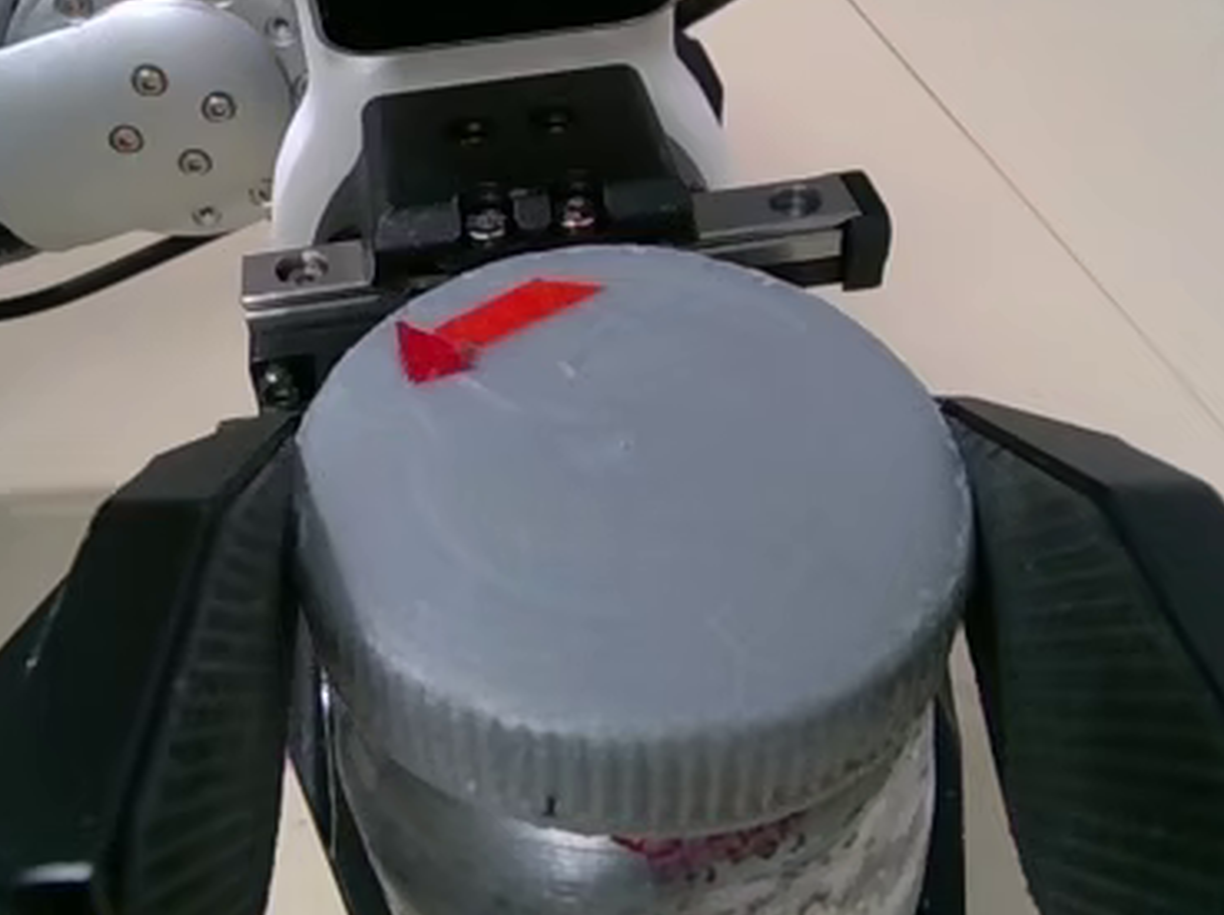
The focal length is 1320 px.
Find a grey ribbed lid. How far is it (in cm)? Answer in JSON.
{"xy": [641, 565], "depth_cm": 8.4}
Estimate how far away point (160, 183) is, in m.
0.234
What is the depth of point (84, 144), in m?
0.225
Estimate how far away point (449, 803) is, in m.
0.084
